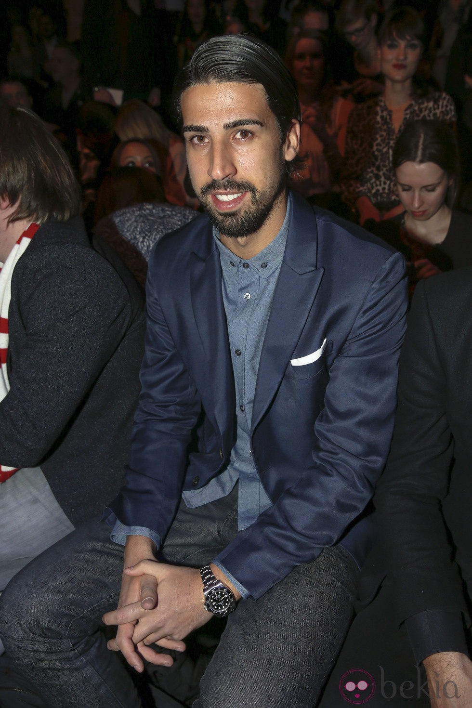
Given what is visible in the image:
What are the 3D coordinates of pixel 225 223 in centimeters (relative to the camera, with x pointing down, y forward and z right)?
(-32, 142, -3)

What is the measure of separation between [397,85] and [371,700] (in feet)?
10.9

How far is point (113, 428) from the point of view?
5.47 feet

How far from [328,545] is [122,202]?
3032 millimetres

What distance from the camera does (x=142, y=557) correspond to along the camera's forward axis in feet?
4.48

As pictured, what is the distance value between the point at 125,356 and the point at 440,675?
109 centimetres

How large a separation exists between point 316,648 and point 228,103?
1219 millimetres

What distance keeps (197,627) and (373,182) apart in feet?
9.42

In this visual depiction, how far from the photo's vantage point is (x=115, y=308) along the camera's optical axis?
4.97 feet

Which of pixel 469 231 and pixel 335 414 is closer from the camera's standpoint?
pixel 335 414

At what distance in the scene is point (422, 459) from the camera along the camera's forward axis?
1269 millimetres

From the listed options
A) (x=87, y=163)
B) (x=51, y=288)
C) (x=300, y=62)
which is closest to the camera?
(x=51, y=288)

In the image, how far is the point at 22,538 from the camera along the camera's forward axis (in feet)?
5.35

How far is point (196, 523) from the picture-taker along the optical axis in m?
1.55

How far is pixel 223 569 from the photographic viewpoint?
4.17 feet

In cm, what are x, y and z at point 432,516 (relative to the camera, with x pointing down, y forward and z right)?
(35, 127, 43)

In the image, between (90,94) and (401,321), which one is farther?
(90,94)

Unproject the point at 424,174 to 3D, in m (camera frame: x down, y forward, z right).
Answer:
(-1.00, 3.22, 1.05)

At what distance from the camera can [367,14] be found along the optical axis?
3.53 meters

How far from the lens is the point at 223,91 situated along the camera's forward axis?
135 centimetres

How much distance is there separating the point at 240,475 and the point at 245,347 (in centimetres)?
36

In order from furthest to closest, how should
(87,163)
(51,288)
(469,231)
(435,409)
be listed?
1. (87,163)
2. (469,231)
3. (51,288)
4. (435,409)

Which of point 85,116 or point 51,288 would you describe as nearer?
point 51,288
